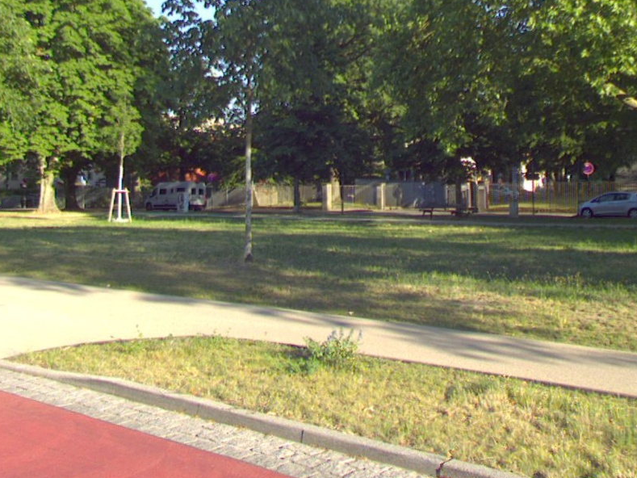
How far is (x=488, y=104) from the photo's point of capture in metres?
25.2

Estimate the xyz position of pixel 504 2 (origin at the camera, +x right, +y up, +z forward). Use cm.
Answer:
(569, 703, 2432)

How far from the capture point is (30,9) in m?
41.7

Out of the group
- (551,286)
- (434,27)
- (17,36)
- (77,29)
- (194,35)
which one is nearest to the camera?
(551,286)

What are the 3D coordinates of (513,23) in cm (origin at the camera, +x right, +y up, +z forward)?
(688, 736, 2803)

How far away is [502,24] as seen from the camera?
2754 cm

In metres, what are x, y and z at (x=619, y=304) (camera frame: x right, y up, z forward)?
(3.30, -0.69, 9.07)

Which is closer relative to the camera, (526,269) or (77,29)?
(526,269)

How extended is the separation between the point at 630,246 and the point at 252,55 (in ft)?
30.9

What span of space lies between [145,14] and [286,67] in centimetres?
3779

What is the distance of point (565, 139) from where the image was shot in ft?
181

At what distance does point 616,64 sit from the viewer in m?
21.4

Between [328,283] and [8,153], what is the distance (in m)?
36.2

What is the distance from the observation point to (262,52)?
45.6 feet

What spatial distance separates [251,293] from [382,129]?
62.0 m

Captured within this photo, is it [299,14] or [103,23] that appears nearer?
[299,14]

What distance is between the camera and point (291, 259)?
15.1 meters

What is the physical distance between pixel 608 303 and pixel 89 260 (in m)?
10.1

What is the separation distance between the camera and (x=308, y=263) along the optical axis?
14364 millimetres

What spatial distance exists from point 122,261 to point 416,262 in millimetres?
5453

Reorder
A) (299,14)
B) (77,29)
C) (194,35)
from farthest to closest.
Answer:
(77,29)
(194,35)
(299,14)

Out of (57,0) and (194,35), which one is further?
(57,0)

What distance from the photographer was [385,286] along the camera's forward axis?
11148mm
